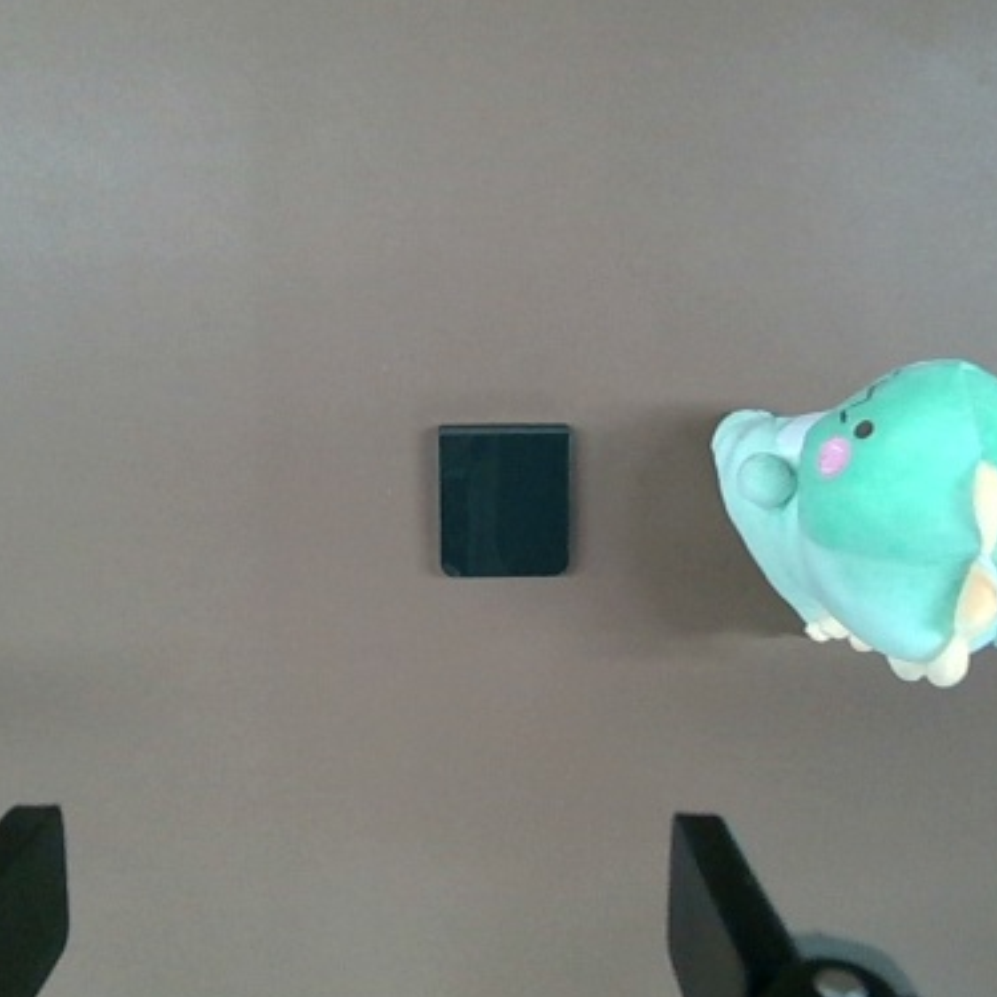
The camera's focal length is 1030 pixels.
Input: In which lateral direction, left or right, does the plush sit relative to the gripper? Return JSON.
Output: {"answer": "right"}
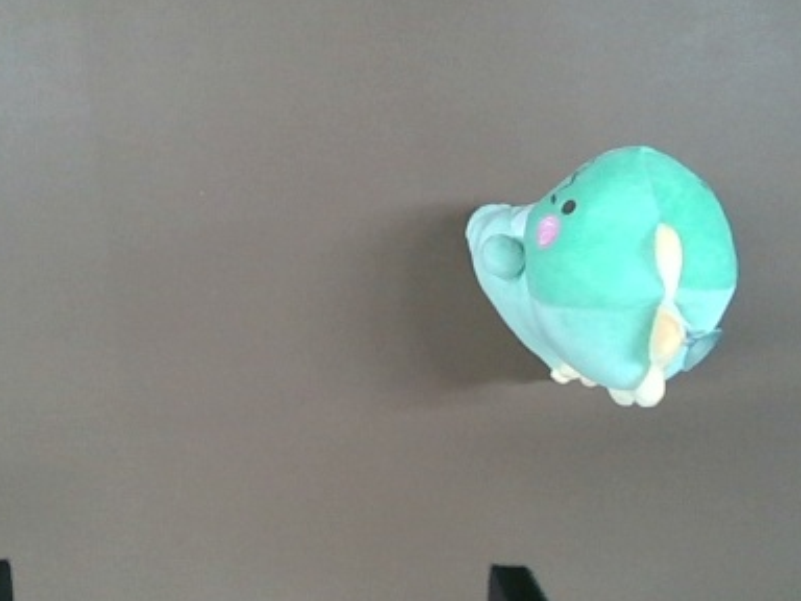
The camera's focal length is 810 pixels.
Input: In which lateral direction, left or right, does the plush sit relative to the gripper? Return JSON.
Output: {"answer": "right"}
